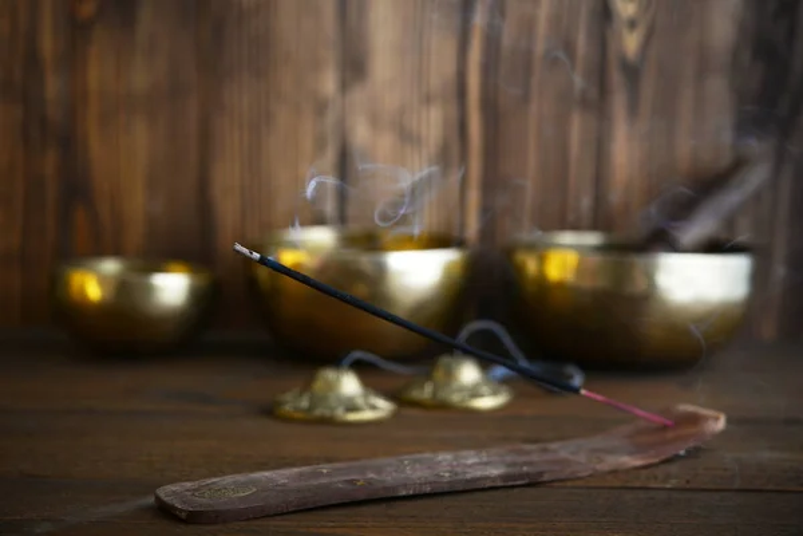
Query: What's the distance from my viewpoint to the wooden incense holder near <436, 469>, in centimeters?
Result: 60.1
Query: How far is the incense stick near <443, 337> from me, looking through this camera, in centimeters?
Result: 65.1
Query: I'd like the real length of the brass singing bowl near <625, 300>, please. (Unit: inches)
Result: 5.0
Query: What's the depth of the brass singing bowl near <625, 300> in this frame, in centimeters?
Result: 77.7
